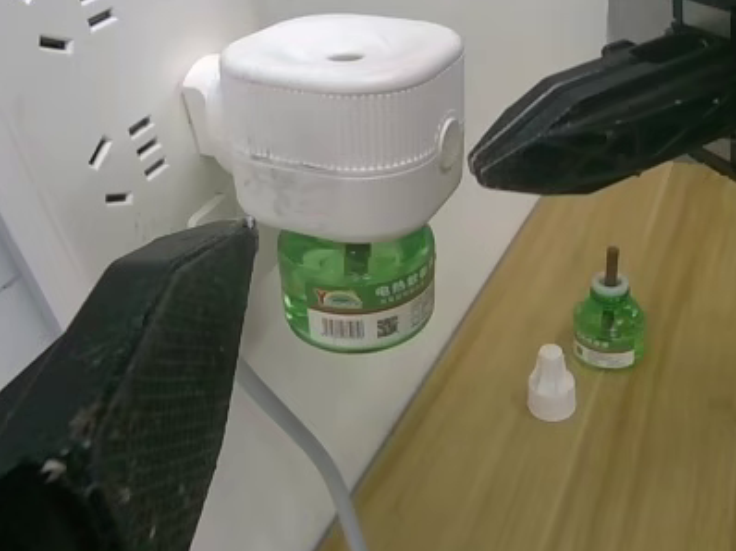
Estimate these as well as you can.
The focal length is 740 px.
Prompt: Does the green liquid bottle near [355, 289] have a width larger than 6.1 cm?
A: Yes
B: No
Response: B

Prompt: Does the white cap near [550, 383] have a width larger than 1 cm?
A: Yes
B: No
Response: A

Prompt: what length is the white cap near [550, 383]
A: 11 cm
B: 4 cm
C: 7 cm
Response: B

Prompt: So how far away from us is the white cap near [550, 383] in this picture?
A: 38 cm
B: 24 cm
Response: A

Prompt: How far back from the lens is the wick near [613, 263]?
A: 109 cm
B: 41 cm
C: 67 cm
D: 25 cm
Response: B

